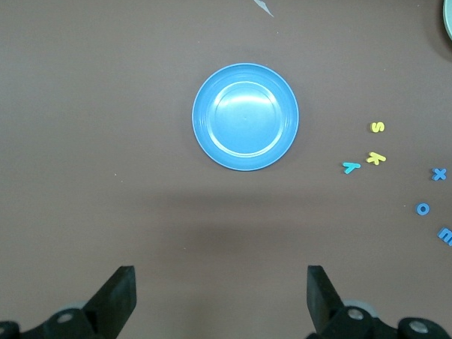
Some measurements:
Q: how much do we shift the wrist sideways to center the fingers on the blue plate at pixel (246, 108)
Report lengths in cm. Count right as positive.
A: 2.0
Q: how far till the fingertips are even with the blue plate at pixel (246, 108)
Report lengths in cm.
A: 40.1
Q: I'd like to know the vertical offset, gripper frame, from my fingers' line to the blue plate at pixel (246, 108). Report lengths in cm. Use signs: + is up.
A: 13.0
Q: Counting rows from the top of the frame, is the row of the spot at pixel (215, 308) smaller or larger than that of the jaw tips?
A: larger
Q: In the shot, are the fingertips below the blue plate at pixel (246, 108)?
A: yes
